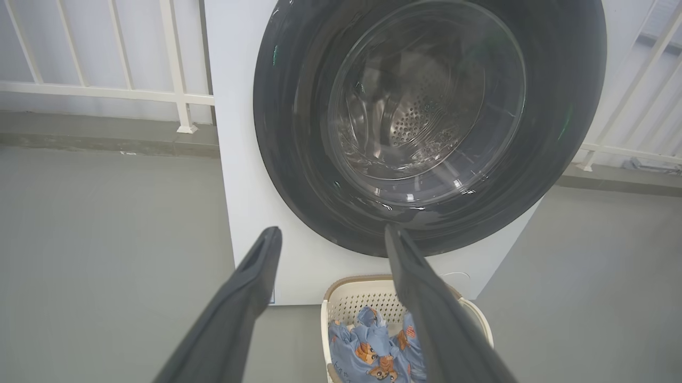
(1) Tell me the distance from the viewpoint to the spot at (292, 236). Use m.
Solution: Roughly 0.460 metres from the viewpoint.
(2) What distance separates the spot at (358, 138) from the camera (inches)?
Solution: Approximately 16.6 inches.
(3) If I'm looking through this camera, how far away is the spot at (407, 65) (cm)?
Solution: Close to 36.7 centimetres.
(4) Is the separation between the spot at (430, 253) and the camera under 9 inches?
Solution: No
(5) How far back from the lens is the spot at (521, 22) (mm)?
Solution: 306 millimetres or so.
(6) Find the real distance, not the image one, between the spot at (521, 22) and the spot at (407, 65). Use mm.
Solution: Roughly 142 millimetres.
